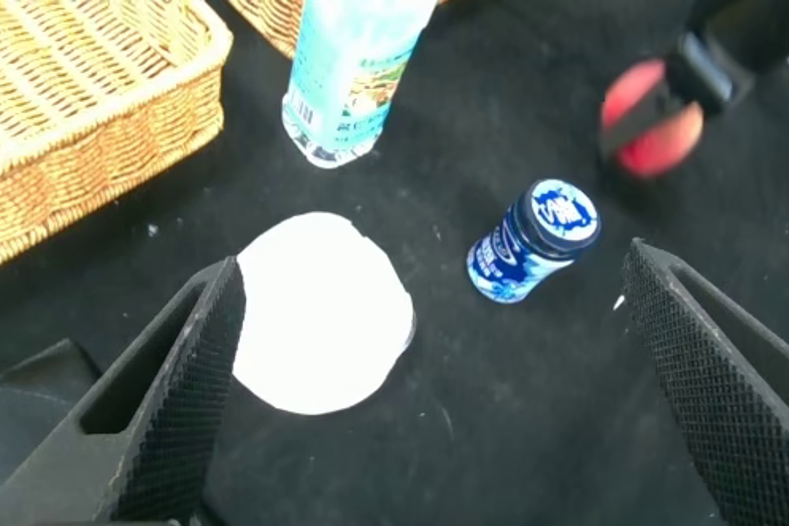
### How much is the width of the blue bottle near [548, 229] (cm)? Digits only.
4.3

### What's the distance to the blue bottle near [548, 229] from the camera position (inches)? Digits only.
10.8

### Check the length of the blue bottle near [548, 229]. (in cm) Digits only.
8.7

